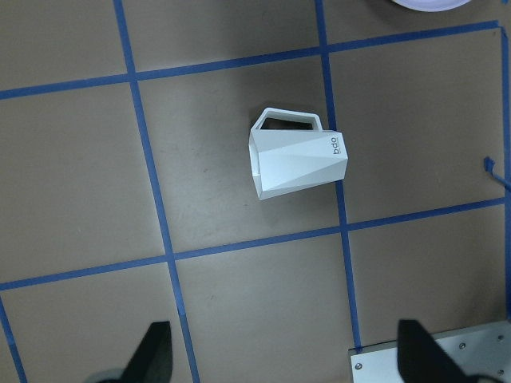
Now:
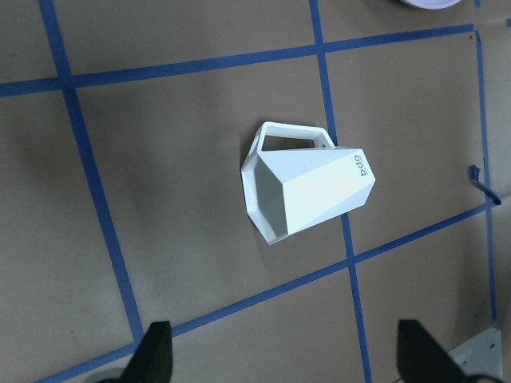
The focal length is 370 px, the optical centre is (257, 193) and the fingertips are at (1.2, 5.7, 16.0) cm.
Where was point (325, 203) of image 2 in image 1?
[295, 172]
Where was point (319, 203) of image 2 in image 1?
[291, 172]
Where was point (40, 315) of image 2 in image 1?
[108, 225]
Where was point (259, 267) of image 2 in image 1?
[259, 219]
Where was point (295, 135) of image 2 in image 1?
[292, 118]
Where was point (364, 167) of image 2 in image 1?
[339, 147]
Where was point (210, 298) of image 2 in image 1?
[220, 235]
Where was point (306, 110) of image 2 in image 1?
[309, 99]
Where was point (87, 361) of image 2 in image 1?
[135, 260]
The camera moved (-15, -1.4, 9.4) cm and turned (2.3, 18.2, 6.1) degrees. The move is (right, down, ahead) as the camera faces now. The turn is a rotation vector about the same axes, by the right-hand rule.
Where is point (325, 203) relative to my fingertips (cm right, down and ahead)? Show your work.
Match in image 1: (295, 172)
Lens distortion: small
With the camera's turn undone = (295, 172) rotated by (-2.3, -18.2, -6.1) degrees = (175, 189)
Disparity in x = 175 − 325 = -150 px
Pixels from centre = 175 − 257 = -82 px
Depth = (focal length × move right − pixels from centre × move ahead) / disparity = (370 × (-15) − (-82) × 9.4) / (-150) = (-5550 − (-770.8)) / (-150) = -4779.2 / (-150) = 31.9 cm
Right of the camera = (x − centre x) × depth / focal length = (325 − 257) × 31.9 / 370 = 5.9 cm
Down from the camera = (y − centre y) × depth / focal length = (203 − 193) × 31.9 / 370 = 0.9 cm
From the fingertips = (right, down, depth) − fingertips = (5.9, 0.9, 31.9) − (1.2, 5.7, 16.0) = (4.7, -4.8, 15.9) cm
Between the fingers? no
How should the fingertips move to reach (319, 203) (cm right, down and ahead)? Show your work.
Match in image 1: (291, 172)
Lens distortion: small
With the camera's turn undone = (291, 172) rotated by (-2.3, -18.2, -6.1) degrees = (170, 189)
Disparity in x = 170 − 319 = -149 px
Pixels from centre = 170 − 257 = -87 px
Depth = (focal length × move right − pixels from centre × move ahead) / disparity = (370 × (-15) − (-87) × 9.4) / (-149) = (-5550 − (-817.8)) / (-149) = -4732.2 / (-149) = 31.8 cm
Right of the camera = (x − centre x) × depth / focal length = (319 − 257) × 31.8 / 370 = 5.3 cm
Down from the camera = (y − centre y) × depth / focal length = (203 − 193) × 31.8 / 370 = 0.9 cm
From the fingertips = (right, down, depth) − fingertips = (5.3, 0.9, 31.8) − (1.2, 5.7, 16.0) = (4.1, -4.8, 15.8) cm
Between the fingers? no
